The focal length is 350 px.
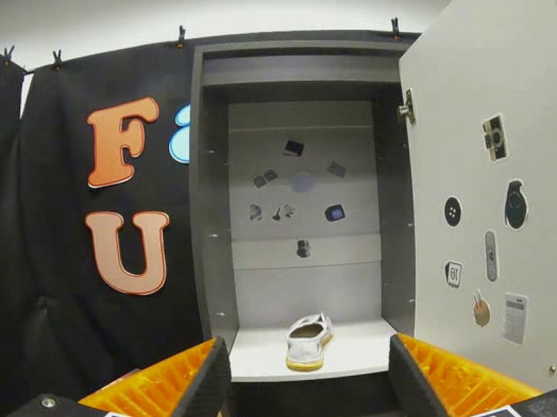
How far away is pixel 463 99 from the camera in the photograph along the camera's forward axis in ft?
1.130

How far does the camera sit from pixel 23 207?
1.012m

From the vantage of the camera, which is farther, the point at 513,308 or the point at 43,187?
the point at 43,187

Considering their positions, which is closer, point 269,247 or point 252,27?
point 269,247

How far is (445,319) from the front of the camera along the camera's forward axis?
1.371ft

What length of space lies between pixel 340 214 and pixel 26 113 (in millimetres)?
1273

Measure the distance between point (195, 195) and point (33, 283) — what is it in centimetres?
94.0

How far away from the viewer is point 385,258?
78.8 cm

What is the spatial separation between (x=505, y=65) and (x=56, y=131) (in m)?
1.342

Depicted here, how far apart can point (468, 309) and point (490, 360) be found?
8.2 cm

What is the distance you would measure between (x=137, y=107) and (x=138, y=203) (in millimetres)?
374

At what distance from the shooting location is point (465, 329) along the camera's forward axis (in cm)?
36.2

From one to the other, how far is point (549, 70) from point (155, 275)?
42.39 inches

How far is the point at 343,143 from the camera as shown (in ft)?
2.809

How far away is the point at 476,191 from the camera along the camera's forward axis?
0.341m

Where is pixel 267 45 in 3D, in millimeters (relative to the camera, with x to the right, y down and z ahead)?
(-25, -322, 539)

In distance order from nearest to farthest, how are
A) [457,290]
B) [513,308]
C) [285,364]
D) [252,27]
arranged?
[513,308]
[457,290]
[285,364]
[252,27]

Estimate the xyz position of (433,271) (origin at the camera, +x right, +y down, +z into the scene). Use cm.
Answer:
(22.2, 10.7, 46.4)

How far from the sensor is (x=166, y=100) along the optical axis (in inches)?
42.33

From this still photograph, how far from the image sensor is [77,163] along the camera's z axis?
41.86 inches

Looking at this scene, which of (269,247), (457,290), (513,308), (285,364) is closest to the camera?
(513,308)

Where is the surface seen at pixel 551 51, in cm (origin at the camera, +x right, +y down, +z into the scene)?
(21.3, -14.3, 18.5)
